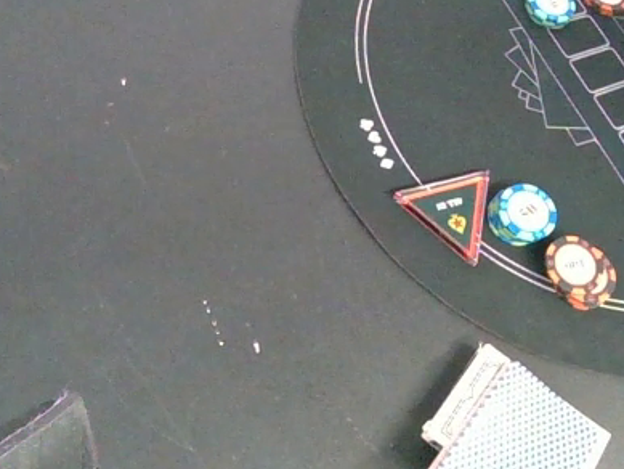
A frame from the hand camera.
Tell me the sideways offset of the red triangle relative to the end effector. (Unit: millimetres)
right by 45 mm
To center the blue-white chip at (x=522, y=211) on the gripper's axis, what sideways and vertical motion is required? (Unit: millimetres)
right by 92 mm and down by 103 mm
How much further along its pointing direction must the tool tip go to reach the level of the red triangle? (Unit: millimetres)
313 mm
